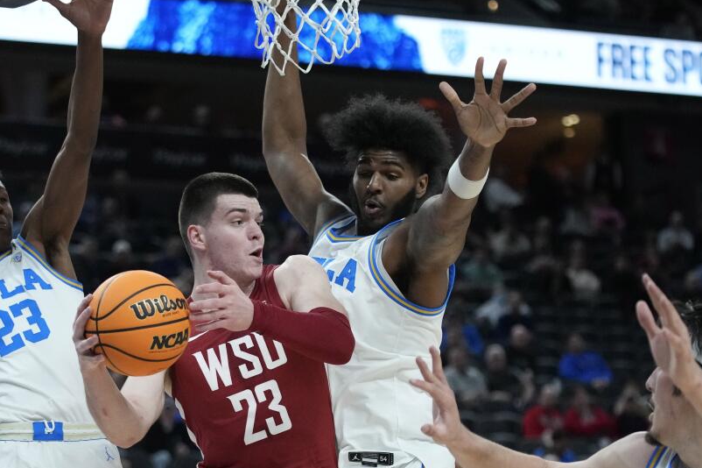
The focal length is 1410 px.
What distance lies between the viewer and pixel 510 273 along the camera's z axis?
1982cm

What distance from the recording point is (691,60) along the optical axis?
2117 centimetres

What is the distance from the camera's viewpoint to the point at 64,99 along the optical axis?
2580 cm

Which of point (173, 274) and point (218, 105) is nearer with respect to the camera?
point (173, 274)

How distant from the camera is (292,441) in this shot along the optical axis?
15.3 ft

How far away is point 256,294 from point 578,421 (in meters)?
10.7

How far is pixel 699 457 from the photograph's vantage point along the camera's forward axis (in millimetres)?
4303

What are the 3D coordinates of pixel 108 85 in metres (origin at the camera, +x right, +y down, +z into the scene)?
(-4.26, -2.60, 24.66)

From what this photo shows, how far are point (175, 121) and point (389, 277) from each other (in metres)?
20.6

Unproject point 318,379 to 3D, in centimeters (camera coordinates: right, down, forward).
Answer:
(-11, 49, 477)

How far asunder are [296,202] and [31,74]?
1596 cm

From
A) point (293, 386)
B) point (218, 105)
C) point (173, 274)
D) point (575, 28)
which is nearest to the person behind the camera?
point (293, 386)

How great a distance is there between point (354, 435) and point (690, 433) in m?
1.18

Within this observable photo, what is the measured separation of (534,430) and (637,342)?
514cm

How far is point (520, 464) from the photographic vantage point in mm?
4538

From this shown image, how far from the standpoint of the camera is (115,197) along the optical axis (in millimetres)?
19431

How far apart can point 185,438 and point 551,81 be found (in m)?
8.86

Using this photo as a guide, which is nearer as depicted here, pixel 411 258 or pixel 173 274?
pixel 411 258

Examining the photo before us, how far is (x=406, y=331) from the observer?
5.06 metres

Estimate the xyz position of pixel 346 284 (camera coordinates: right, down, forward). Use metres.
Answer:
(-0.02, 0.19, 5.19)

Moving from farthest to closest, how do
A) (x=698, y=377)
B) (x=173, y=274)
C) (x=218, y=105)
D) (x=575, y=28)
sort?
(x=218, y=105) > (x=575, y=28) > (x=173, y=274) > (x=698, y=377)

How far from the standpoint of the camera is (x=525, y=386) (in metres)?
15.9

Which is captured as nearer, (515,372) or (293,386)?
(293,386)
